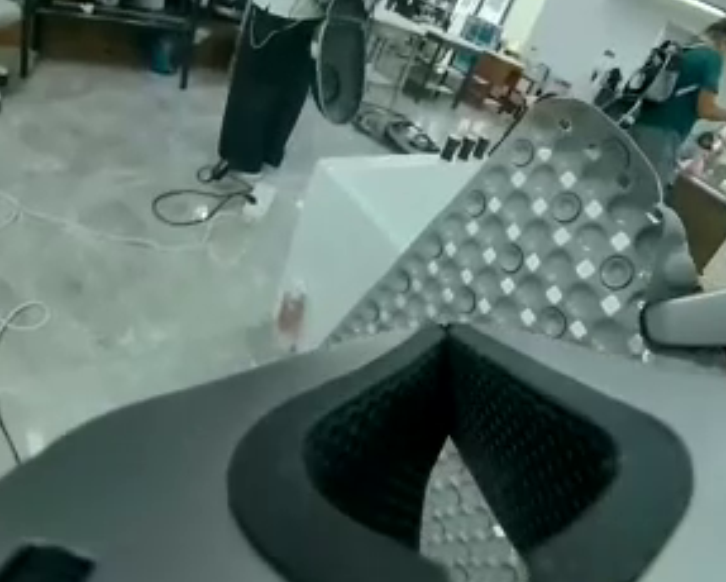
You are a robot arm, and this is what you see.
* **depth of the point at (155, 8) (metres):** 2.0
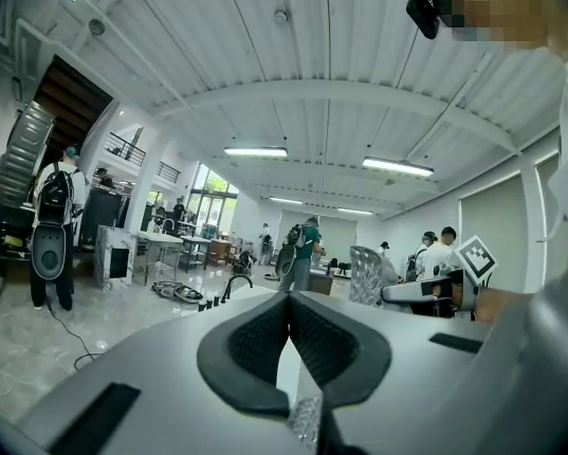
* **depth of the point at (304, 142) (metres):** 2.6
